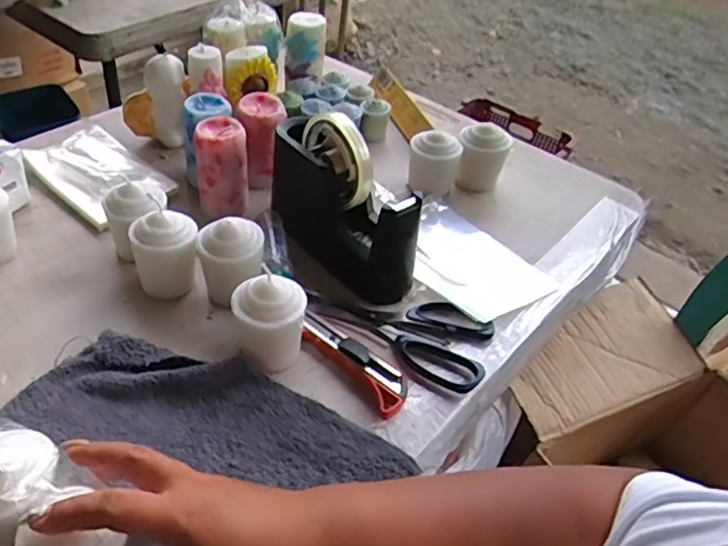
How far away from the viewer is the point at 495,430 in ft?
1.950

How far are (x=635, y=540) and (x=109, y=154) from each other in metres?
0.620

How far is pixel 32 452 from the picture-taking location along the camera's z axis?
345mm

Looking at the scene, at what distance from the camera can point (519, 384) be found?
2.098 feet

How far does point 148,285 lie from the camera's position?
21.06 inches

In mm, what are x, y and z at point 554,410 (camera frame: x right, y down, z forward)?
(190, 138, 629)

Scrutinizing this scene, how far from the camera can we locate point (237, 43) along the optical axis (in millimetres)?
747

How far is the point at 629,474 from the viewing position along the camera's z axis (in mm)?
377

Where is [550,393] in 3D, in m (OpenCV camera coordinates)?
(0.190, 0.123, 0.642)

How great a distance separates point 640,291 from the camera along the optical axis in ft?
2.435

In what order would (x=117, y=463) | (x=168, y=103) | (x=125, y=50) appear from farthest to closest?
1. (x=125, y=50)
2. (x=168, y=103)
3. (x=117, y=463)

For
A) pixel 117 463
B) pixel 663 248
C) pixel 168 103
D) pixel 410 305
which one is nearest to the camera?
pixel 117 463

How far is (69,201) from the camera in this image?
2.006 ft

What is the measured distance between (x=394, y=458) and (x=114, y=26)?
0.893m

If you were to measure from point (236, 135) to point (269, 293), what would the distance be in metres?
0.208

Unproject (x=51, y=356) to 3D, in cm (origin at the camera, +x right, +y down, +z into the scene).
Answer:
(-25.4, 6.8, 47.6)

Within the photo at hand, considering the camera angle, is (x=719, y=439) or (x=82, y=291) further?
(x=719, y=439)

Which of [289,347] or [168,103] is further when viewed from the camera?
[168,103]

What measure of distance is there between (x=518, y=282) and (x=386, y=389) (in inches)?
8.82

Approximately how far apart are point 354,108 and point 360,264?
286 mm

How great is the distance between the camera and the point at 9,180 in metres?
0.584

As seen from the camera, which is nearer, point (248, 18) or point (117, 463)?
point (117, 463)

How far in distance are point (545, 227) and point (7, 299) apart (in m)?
0.546
